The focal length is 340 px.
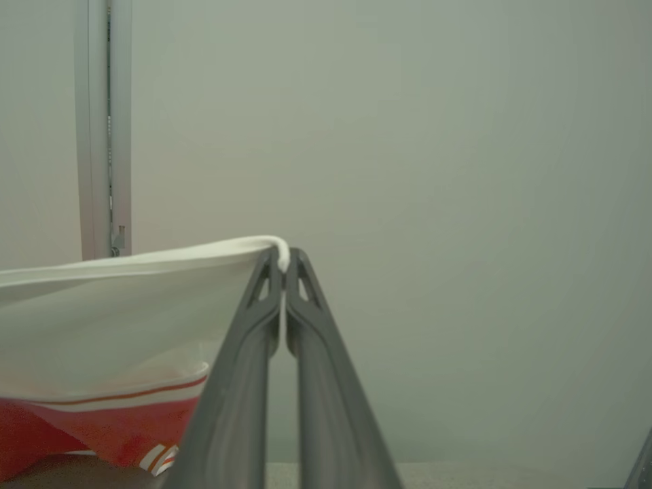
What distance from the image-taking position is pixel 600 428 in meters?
0.643

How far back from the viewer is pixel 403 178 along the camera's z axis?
0.507 meters

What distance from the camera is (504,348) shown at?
1.922 ft

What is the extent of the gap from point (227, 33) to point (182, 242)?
0.300 m

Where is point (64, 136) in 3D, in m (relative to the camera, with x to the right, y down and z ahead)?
(-0.362, -0.150, 0.416)

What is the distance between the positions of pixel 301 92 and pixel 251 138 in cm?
9.6

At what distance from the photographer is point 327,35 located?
45.1cm

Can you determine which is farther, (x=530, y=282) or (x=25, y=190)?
(x=530, y=282)

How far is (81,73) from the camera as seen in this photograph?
1.328 feet

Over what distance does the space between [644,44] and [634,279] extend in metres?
0.364

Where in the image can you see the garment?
[60,319]

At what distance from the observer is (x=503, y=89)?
0.498 meters

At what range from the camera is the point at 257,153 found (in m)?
0.471

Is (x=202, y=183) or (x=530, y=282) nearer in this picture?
(x=202, y=183)

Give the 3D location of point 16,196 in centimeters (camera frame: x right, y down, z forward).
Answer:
(-44.1, -6.9, 41.9)

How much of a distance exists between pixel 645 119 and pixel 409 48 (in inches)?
15.18

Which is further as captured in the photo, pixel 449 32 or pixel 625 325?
pixel 625 325

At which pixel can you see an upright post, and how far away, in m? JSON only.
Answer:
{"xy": [104, 129], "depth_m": 0.428}

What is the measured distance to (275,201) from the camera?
1.604ft
